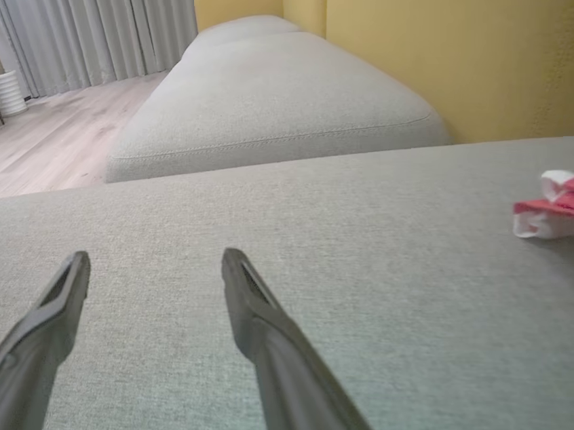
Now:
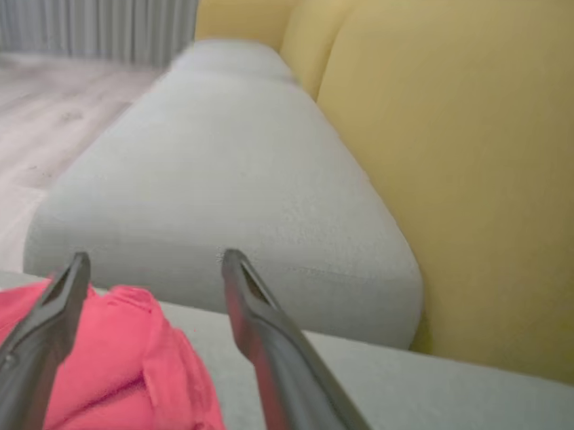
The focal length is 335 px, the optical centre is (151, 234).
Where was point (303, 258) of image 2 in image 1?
[328, 125]
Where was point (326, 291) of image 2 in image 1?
[355, 146]
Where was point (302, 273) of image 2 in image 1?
[331, 136]
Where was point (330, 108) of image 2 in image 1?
[338, 38]
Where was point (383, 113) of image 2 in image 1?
[381, 15]
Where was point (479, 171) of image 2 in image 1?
[463, 13]
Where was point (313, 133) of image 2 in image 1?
[323, 53]
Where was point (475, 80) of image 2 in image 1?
out of view
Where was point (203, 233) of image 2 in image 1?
[240, 131]
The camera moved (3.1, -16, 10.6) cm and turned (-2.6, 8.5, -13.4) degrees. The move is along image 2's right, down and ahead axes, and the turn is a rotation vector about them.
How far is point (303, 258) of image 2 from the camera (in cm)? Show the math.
Match in image 1: (328, 125)
Lens distortion: small
Corrected for the turn = (328, 125) rotated by (2.6, -8.5, 13.4) degrees = (291, 152)
Disparity in y = 152 - 258 = -106 px
Pixels from centre = 152 - 234 = -82 px
Depth = (focal length * move down - pixels from centre * move ahead) / disparity = (335 * (-16) - (-82) * 10.6) / (-106) = (-5360 - (-869.2)) / (-106) = -4490.8 / (-106) = 42.4 cm
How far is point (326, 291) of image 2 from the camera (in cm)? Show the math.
Match in image 1: (355, 146)
Lens distortion: small
Corrected for the turn = (355, 146) rotated by (2.6, -8.5, 13.4) degrees = (309, 178)
Disparity in y = 178 - 291 = -113 px
Pixels from centre = 178 - 234 = -56 px
Depth = (focal length * move down - pixels from centre * move ahead) / disparity = (335 * (-16) - (-56) * 10.6) / (-113) = (-5360 - (-593.6)) / (-113) = -4766.4 / (-113) = 42.2 cm
